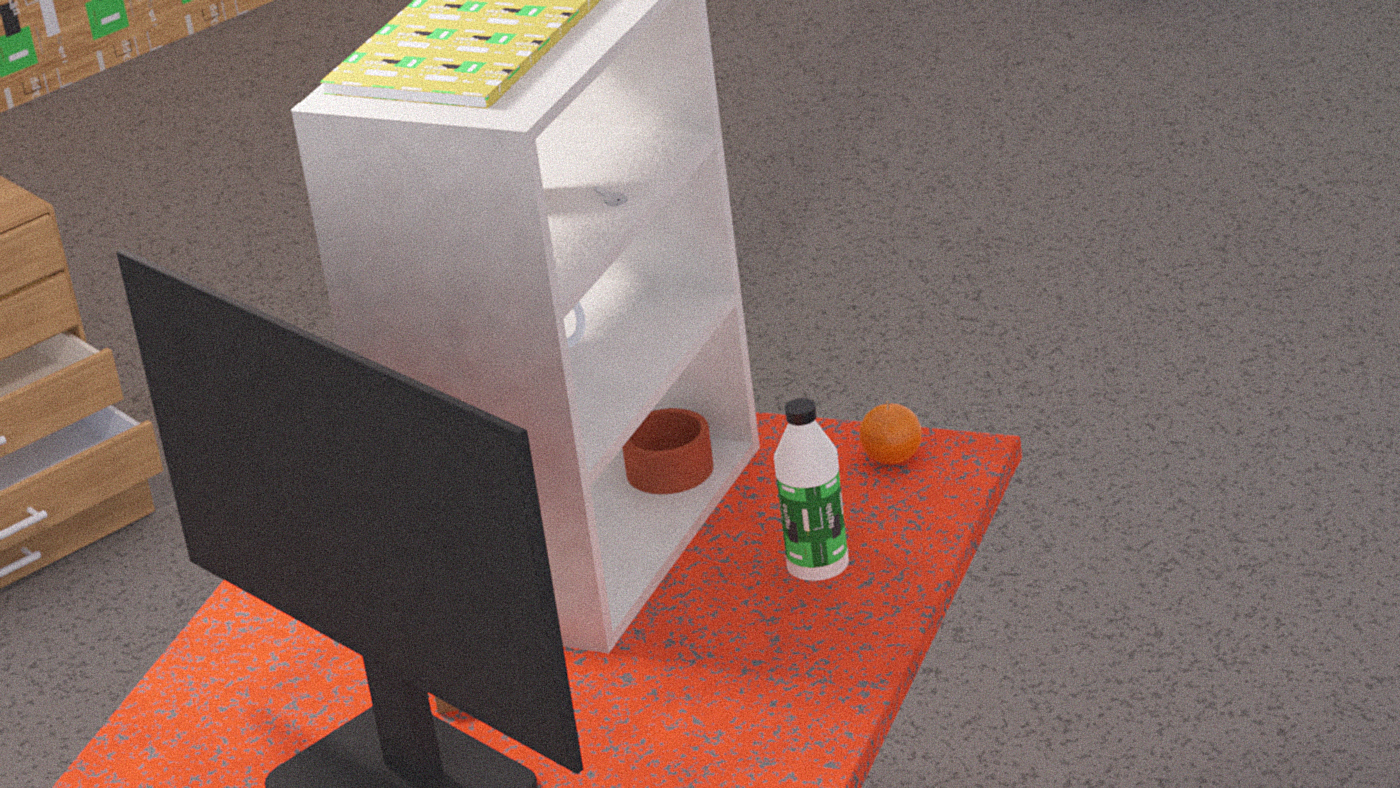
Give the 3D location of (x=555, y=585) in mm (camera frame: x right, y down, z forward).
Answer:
(-138, 183, 2902)

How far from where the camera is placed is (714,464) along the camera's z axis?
316.6cm

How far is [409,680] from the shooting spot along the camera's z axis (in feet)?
8.74

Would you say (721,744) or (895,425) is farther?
(895,425)

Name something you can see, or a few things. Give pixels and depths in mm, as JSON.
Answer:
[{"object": "key", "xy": [611, 197], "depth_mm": 2907}, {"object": "bottle", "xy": [810, 496], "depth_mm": 2937}]

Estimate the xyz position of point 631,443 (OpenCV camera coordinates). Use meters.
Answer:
(-0.071, 0.051, 3.128)

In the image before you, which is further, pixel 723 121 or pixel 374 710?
pixel 723 121

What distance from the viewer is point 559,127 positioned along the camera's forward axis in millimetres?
3063

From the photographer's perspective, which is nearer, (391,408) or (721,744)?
(391,408)

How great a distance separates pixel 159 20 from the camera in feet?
20.62

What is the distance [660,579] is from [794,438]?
21.3cm

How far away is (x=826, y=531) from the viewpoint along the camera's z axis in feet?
9.71

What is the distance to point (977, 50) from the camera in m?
5.84

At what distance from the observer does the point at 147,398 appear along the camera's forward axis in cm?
503.4

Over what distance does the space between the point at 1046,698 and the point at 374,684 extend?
5.008 feet

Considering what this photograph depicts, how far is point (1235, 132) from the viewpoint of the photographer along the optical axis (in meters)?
5.42

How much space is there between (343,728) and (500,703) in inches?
13.08

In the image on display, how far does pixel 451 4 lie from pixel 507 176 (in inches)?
10.73
